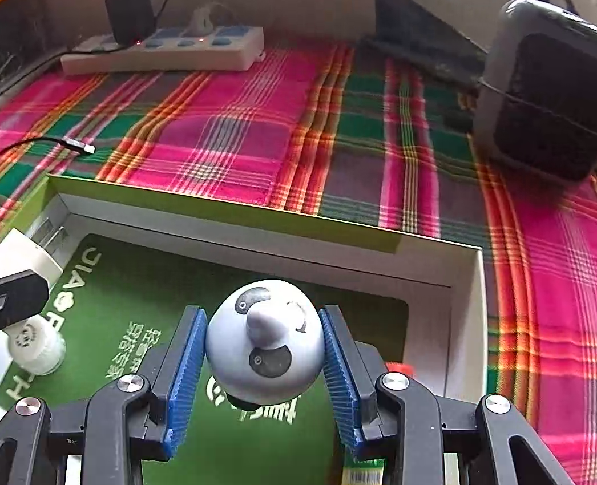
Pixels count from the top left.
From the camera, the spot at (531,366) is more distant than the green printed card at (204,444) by 23 millimetres.
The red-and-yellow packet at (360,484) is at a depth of 93 millimetres.
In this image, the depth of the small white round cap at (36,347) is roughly 122 millimetres.
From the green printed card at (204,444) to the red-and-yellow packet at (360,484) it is 67 millimetres.
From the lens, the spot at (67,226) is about 189 millimetres away.
